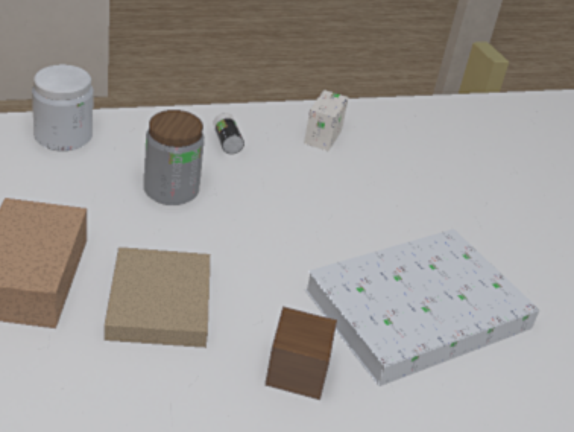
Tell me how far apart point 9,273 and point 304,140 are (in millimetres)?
507

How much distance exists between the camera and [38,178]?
102.1 cm

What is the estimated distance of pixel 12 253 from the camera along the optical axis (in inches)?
32.82

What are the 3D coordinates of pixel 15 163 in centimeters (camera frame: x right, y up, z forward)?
(-36.5, 6.9, 103.9)

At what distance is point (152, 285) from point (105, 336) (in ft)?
0.253

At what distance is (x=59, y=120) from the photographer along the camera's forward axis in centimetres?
103.7

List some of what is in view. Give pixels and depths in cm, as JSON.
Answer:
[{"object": "block", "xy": [301, 353], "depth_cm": 78.2}, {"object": "jar", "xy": [63, 107], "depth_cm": 102.4}, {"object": "box", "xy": [158, 298], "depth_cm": 85.4}]

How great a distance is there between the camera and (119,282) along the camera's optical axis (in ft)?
2.835

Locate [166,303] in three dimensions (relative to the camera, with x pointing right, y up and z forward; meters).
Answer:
(-0.130, -0.092, 0.851)

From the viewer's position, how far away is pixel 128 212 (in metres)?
0.995

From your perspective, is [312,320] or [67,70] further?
[67,70]

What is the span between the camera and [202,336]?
83.3 cm

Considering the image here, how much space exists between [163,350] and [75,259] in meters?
0.149

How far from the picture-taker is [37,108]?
1.037 m

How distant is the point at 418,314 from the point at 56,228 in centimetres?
40.9

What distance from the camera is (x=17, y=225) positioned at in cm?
86.8

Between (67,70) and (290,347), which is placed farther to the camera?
(67,70)
